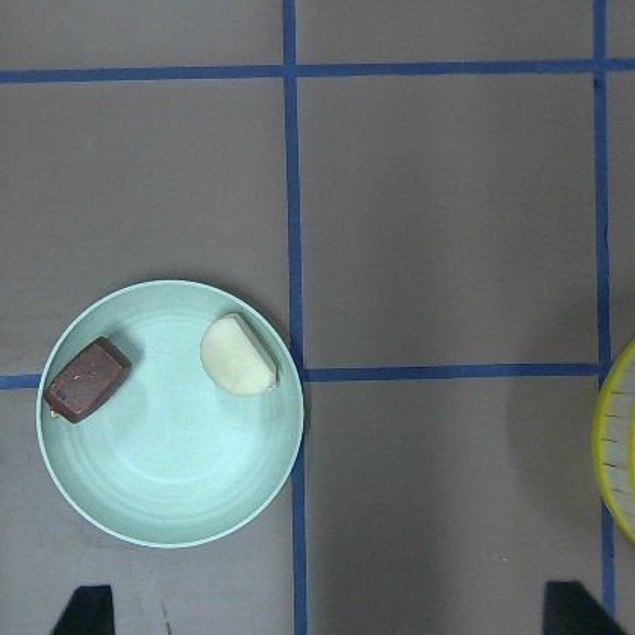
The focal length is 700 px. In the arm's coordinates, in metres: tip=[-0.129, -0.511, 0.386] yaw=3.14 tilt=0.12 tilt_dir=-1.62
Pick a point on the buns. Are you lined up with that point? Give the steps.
Buns: pixel (237, 358)
Spot straight below the gripper: (284, 430)
Offset right in the image ~ -0.034 m
Offset up in the image ~ 0.055 m
Image right, in the arm's axes = (cos(yaw), sin(yaw)) = (cos(3.14), sin(3.14)) = (-1.000, 0.002)
Image up, in the arm's axes = (-sin(yaw), cos(yaw)) = (-0.002, -1.000)
Move = offset right * image right + offset up * image up = -0.034 * (-1.000, 0.002) + 0.055 * (-0.002, -1.000) = (0.034, -0.055) m
Target = tip + move = (-0.129, -0.511) + (0.034, -0.055) = (-0.095, -0.566) m
Length of the move = sqrt(0.034**2 + (-0.055)**2) = 0.065 m
Lined up (within 0.02 m)? 0.065 >= 0.02, so no
